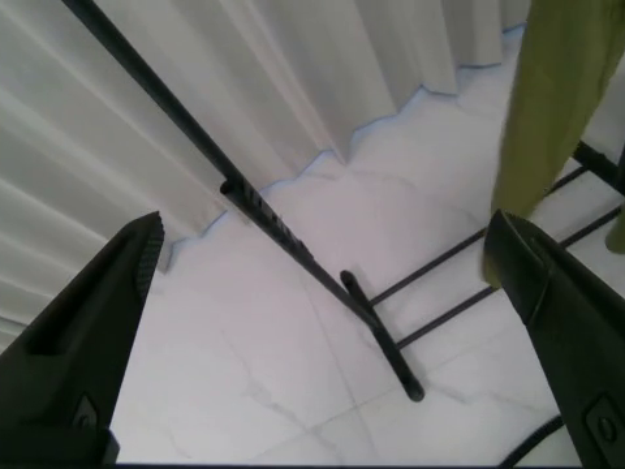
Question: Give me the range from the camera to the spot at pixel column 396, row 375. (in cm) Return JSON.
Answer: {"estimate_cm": 105}

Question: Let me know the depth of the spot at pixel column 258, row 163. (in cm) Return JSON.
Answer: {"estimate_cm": 146}

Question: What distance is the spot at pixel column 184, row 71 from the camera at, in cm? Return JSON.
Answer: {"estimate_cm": 111}

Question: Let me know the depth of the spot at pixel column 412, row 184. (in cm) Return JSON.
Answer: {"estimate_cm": 133}

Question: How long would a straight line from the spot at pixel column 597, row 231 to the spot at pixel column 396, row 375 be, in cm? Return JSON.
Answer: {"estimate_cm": 61}

